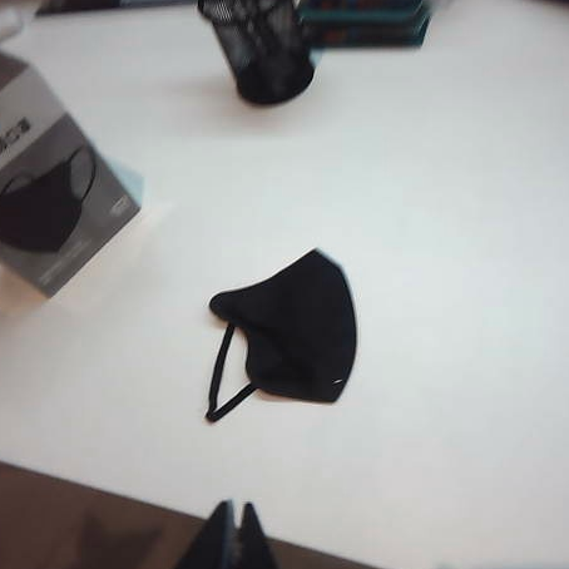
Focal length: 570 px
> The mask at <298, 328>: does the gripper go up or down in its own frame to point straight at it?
down
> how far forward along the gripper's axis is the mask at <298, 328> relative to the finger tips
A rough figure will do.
29cm
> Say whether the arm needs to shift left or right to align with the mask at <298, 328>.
right
